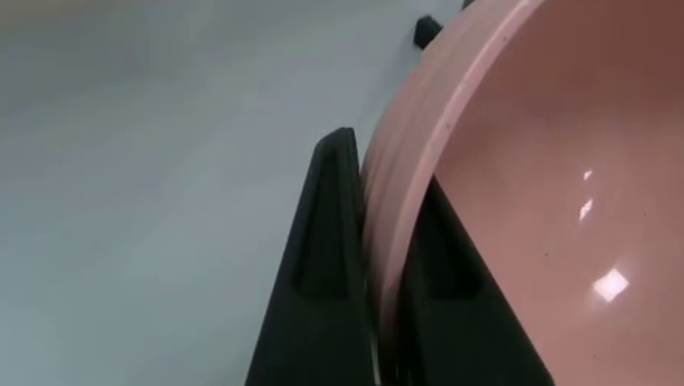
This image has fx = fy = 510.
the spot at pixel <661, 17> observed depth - 126 millimetres
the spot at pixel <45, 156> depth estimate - 243 millimetres
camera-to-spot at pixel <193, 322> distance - 436 millimetres
